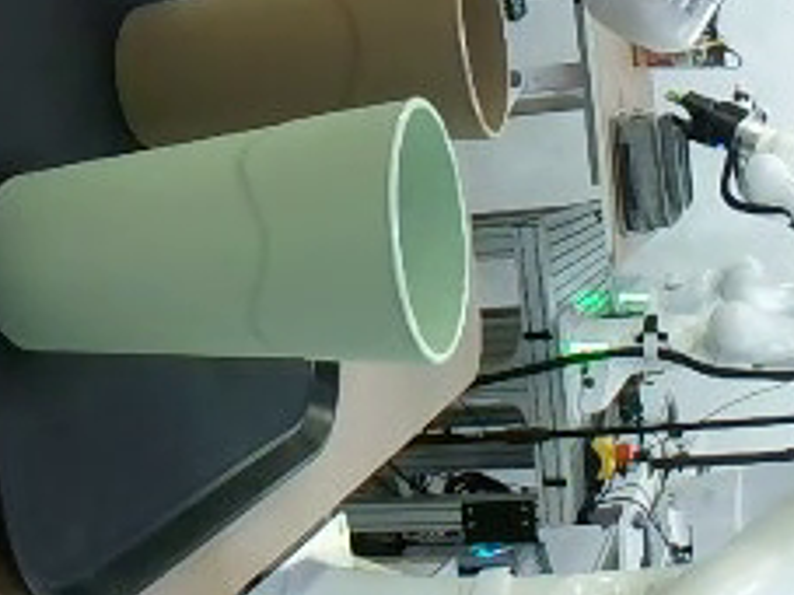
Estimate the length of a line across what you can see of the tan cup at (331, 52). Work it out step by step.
Real size ~ 17.1 cm
Edges: (116, 76), (505, 33)
Size in pixels = sqrt((505 - 116)**2 + (76 - 33)**2) = 391 px
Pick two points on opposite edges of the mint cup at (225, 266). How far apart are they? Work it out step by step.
Real size ~ 7.1 cm
Edges: (225, 138), (225, 355)
Size in pixels = 355 - 138 = 217 px
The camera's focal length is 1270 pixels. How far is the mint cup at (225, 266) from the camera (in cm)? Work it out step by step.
Distance = focal length * real size / size in pixels = 1270 * 7.1 / 217 = 41.6 cm
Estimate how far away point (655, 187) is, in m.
2.562
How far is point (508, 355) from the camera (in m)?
2.435
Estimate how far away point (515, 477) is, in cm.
256.0
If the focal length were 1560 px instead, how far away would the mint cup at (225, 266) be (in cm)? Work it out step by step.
Distance = focal length * real size / size in pixels = 1560 * 7.1 / 217 = 51.0 cm
